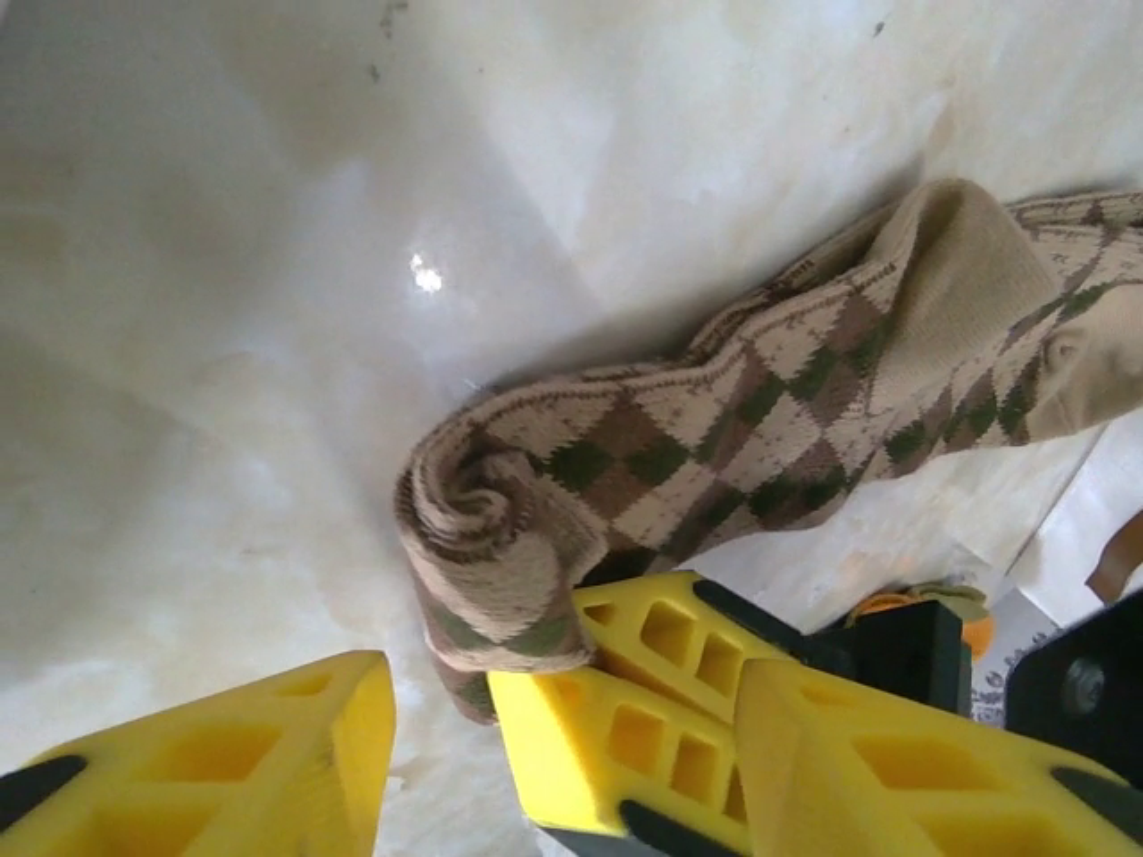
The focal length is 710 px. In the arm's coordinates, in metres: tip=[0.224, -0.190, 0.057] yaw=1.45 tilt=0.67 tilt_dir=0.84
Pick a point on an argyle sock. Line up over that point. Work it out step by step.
Argyle sock: at (713, 409)
Going straight down, the gripper lands at: (479, 561)
Gap right in the picture ≈ 0.055 m
Gap up in the picture ≈ -0.003 m
Picture right, in the arm's axes = (cos(yaw), sin(yaw)) = (cos(1.45), sin(1.45)) = (0.121, 0.993)
Picture up, in the arm's axes = (-sin(yaw), cos(yaw)) = (-0.993, 0.121)
Move = gap right × picture right + gap up × picture up = 0.055 × (0.121, 0.993) + (-0.003) × (-0.993, 0.121) = (0.010, 0.054) m
New position = tip + move = (0.224, -0.190) + (0.010, 0.054) = (0.234, -0.136) m
Length of the move = √(0.010² + 0.054²) = 0.055 m
Lined up already (within 0.02 m)? 0.055 ≥ 0.02, so no
